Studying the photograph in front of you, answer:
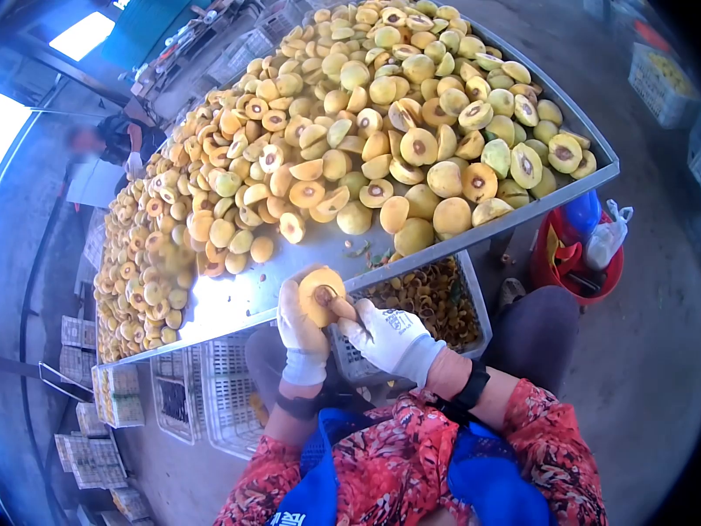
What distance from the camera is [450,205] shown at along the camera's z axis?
15.52 inches

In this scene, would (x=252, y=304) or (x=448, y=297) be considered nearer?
(x=252, y=304)

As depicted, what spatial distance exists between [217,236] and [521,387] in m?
0.65

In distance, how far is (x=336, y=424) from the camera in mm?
330

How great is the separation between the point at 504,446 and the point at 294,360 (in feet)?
0.94

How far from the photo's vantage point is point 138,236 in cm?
81.2

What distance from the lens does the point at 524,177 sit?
1.189 feet

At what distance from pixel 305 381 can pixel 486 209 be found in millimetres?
356

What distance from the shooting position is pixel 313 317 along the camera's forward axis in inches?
13.85

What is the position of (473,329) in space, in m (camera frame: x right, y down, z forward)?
(0.352, 0.187, 0.690)

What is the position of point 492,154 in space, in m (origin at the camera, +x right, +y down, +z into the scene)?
(0.239, -0.177, 0.377)

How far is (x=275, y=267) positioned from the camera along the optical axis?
0.58 m

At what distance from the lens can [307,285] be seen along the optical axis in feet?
1.17

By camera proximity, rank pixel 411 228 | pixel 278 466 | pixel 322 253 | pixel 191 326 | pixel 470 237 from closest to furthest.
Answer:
pixel 278 466, pixel 470 237, pixel 411 228, pixel 322 253, pixel 191 326

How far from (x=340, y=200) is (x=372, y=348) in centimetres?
27.6

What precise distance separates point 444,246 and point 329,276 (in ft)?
0.59

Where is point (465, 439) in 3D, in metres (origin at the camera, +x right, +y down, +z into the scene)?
(0.131, 0.193, 0.230)

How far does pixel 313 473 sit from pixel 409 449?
113 mm

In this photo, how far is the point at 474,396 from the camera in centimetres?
26.7

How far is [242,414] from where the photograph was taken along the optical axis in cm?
86.4

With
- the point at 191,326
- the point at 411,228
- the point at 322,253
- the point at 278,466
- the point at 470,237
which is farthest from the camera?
the point at 191,326

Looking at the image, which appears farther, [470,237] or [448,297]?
[448,297]
